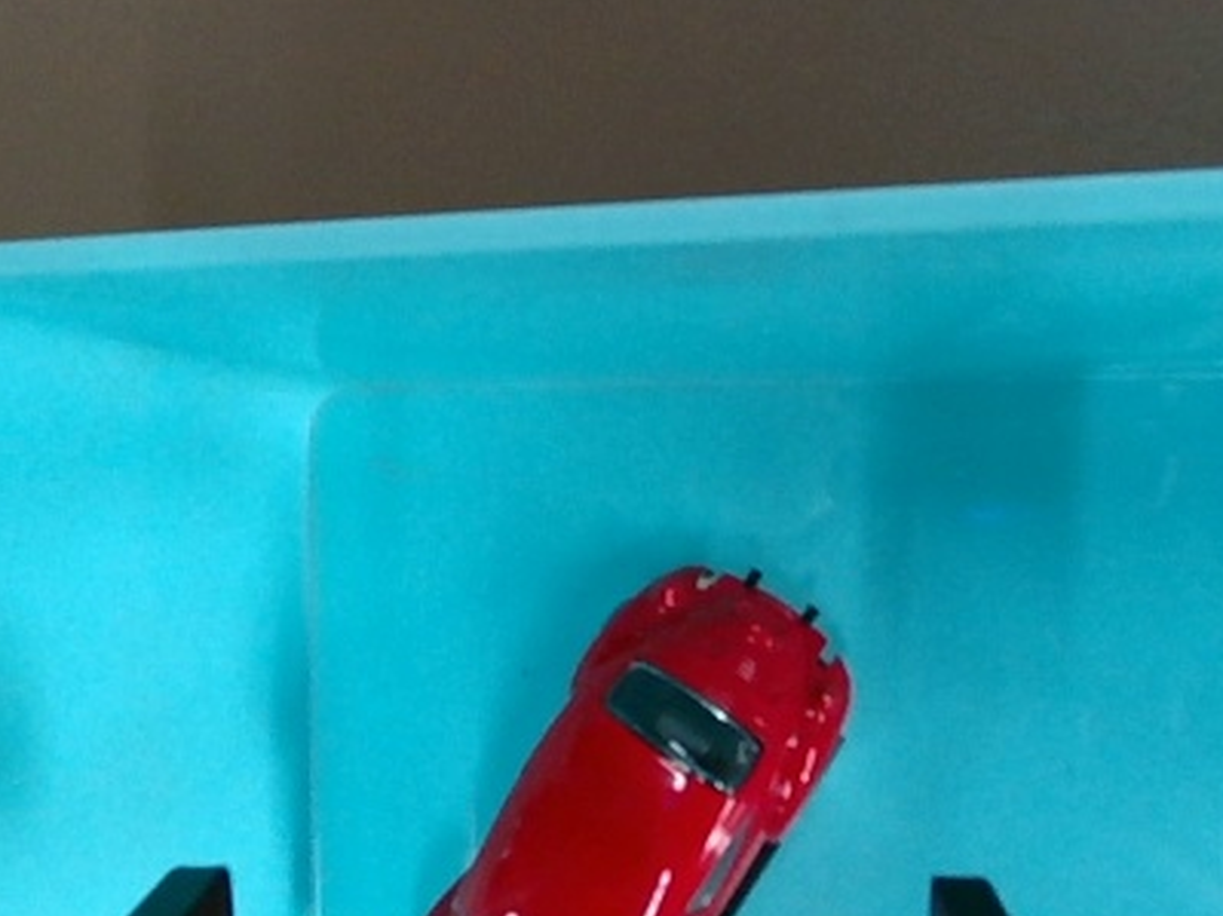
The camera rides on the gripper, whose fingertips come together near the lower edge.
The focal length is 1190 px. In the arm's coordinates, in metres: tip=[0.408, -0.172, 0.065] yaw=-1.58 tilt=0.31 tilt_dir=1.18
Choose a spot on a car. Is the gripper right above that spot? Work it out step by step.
Car: pixel (657, 794)
Where the gripper would land: (643, 848)
Offset right in the picture ≈ 0.002 m
Offset up in the picture ≈ 0.008 m
Picture right, in the arm's axes = (cos(yaw), sin(yaw)) = (cos(-1.58), sin(-1.58)) = (-0.009, -1.000)
Picture up, in the arm's axes = (-sin(yaw), cos(yaw)) = (1.000, -0.009)
Move = offset right × picture right + offset up × picture up = 0.002 × (-0.009, -1.000) + 0.008 × (1.000, -0.009) = (0.008, -0.002) m
New position = tip + move = (0.408, -0.172) + (0.008, -0.002) = (0.416, -0.174) m
Distance to move = √(0.008² + (-0.002)²) = 0.008 m
Lined up (within 0.02 m)? 0.008 < 0.02, so yes
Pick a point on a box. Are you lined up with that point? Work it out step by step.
Box: pixel (1203, 503)
Where the gripper would land: (643, 848)
Offset right in the picture ≈ 0.089 m
Offset up in the picture ≈ 0.052 m
Picture right, in the arm's axes = (cos(yaw), sin(yaw)) = (cos(-1.58), sin(-1.58)) = (-0.009, -1.000)
Picture up, in the arm's axes = (-sin(yaw), cos(yaw)) = (1.000, -0.009)
Move = offset right × picture right + offset up × picture up = 0.089 × (-0.009, -1.000) + 0.052 × (1.000, -0.009) = (0.051, -0.089) m
New position = tip + move = (0.408, -0.172) + (0.051, -0.089) = (0.459, -0.261) m
Distance to move = √(0.051² + (-0.089)²) = 0.103 m
Lined up (within 0.02 m)? 0.103 ≥ 0.02, so no
